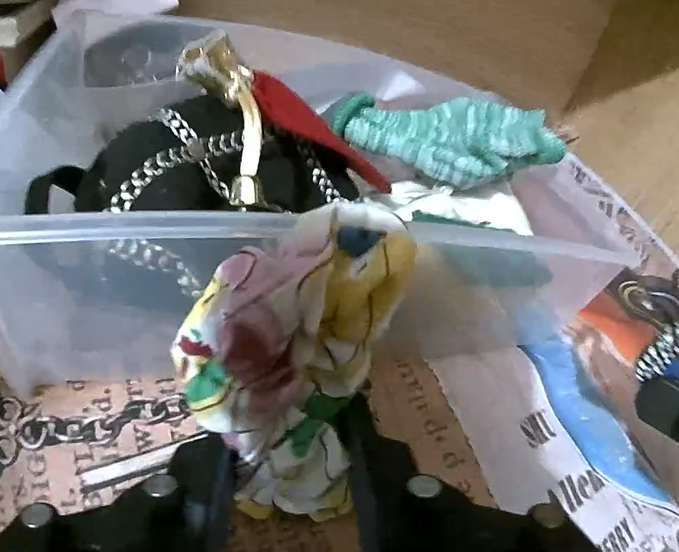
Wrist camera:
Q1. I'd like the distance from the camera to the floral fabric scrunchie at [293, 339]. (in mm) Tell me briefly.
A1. Estimated at 81 millimeters.

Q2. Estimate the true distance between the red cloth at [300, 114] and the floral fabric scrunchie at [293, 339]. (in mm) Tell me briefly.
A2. 99 millimeters or so.

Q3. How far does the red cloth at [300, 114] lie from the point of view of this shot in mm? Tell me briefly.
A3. About 147 millimeters.

